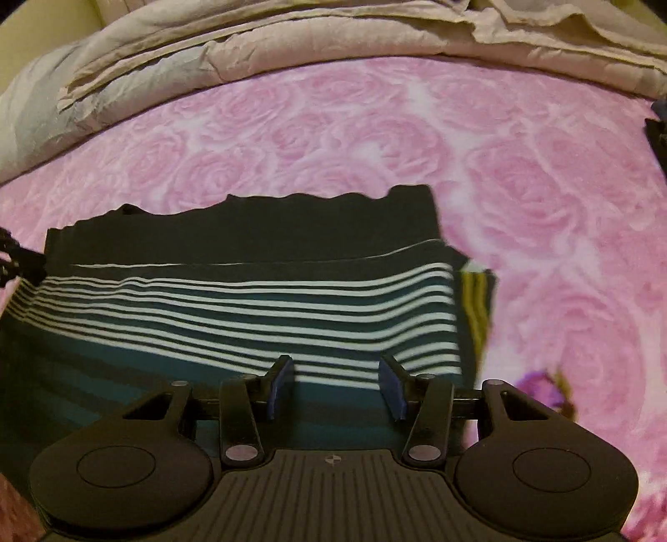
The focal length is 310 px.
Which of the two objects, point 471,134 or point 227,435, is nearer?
point 227,435

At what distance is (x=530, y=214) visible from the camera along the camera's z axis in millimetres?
212

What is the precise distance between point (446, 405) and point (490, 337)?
0.12 m

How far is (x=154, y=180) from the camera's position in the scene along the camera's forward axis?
293mm

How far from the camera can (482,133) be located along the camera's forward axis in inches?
10.52

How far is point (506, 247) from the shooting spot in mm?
200

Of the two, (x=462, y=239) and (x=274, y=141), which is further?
(x=274, y=141)

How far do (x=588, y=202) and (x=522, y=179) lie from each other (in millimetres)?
76

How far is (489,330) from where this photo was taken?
172 millimetres

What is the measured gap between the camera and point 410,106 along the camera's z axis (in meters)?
0.30

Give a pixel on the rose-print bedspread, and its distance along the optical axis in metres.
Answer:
[376, 125], 0.287 metres

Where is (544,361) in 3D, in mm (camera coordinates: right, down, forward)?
(136, 45, 157)

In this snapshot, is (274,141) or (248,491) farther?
(274,141)

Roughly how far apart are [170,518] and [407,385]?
8.2 centimetres

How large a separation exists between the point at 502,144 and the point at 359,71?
23.2 centimetres

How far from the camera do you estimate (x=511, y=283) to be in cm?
18.6

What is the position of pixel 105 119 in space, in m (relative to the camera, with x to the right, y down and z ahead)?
(-0.421, -0.324, 0.415)

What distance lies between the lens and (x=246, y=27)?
0.36 m
